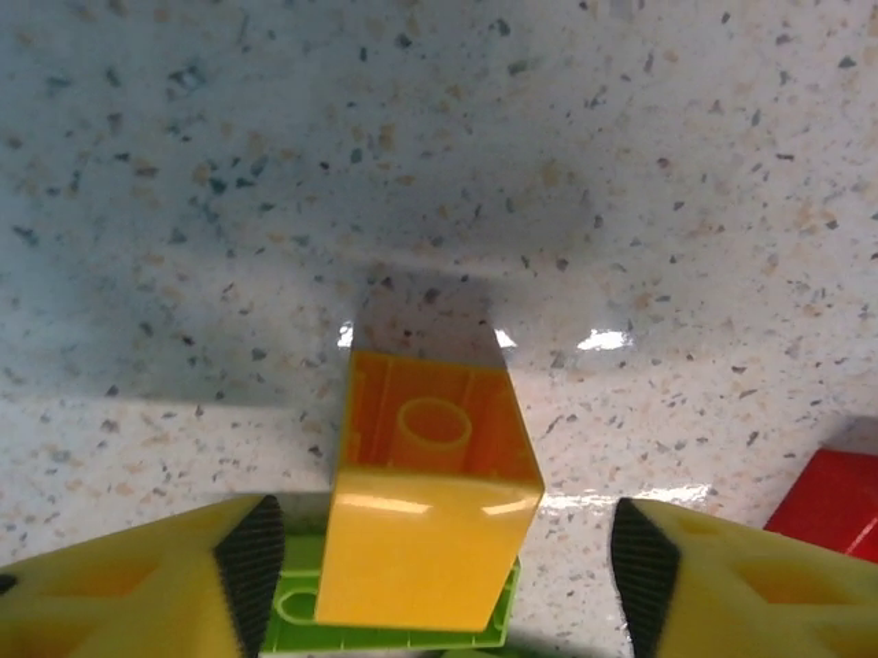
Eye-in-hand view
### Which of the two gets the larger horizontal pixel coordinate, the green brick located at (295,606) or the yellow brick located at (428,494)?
The yellow brick.

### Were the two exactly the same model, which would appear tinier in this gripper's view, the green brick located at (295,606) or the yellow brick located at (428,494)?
The green brick.

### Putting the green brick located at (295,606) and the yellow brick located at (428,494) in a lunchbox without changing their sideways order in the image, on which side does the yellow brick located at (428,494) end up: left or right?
Right.

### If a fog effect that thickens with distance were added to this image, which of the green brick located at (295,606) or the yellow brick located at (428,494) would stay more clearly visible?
The yellow brick.

